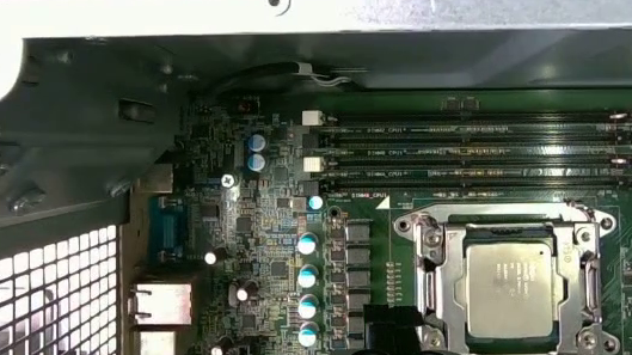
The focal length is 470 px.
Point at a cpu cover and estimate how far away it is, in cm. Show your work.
Pixel: (511, 219)
Edges: (415, 289), (600, 285)
Span in pixels = sqrt((600 - 415)^2 + (289 - 285)^2) = 185 px
True span ≈ 8.4 cm
Distance = focal length * true span / span in pixels = 470 * 8.4 / 185 = 21.3 cm
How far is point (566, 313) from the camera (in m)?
0.210
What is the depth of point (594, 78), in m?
0.197
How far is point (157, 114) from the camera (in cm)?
15.9
